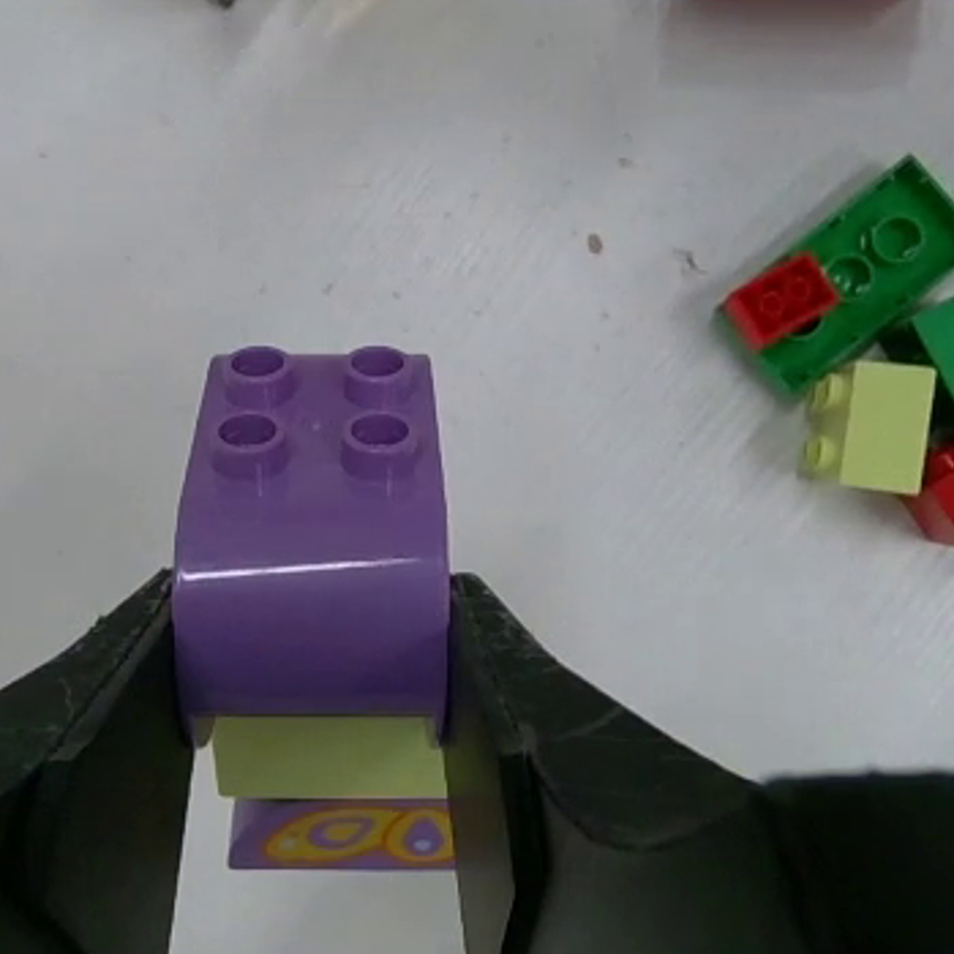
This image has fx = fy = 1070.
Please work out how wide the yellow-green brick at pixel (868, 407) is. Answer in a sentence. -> The yellow-green brick at pixel (868, 407) is approximately 30 mm in width.
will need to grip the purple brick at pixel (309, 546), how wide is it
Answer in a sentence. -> Edge to edge, the purple brick at pixel (309, 546) spans 31 mm.
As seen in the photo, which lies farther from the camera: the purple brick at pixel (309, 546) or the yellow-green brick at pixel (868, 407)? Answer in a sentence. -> Of the two, the purple brick at pixel (309, 546) and the yellow-green brick at pixel (868, 407), the farther is the yellow-green brick.
